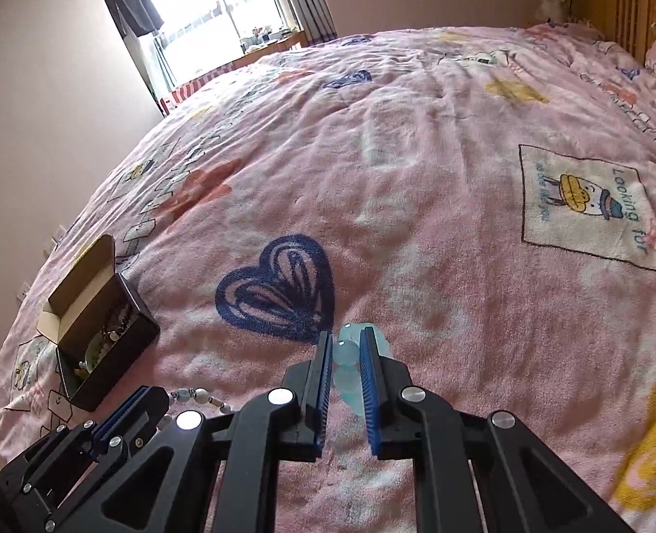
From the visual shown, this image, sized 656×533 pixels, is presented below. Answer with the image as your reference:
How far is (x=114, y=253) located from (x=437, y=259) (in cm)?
38.0

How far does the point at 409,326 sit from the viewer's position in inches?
8.48

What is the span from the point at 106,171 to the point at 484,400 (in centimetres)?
203.9

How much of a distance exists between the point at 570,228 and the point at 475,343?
14.9 centimetres

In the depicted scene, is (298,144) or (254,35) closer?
(298,144)

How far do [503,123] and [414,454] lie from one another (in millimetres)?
429

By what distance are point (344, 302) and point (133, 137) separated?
208.7 centimetres

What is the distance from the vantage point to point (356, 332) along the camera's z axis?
0.12 m

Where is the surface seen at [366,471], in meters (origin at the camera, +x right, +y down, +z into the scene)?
(0.024, 0.136, 0.160)

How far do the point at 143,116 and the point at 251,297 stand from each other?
2126 millimetres

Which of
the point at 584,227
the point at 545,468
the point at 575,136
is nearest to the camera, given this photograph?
the point at 545,468

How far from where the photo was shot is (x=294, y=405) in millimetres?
77

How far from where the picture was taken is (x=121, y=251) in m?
0.41

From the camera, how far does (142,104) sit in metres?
1.56

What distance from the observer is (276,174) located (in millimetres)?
381

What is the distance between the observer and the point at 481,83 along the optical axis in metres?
0.43

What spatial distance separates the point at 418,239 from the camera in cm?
24.9

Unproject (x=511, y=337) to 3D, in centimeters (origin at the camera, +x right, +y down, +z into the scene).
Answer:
(13.1, 5.1, 17.8)

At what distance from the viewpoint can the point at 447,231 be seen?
0.795ft

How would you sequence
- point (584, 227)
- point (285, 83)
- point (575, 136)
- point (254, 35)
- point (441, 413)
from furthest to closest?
point (254, 35)
point (285, 83)
point (575, 136)
point (584, 227)
point (441, 413)

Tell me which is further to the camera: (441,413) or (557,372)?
(557,372)

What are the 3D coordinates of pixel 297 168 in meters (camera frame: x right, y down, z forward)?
(-0.042, -0.129, 0.376)
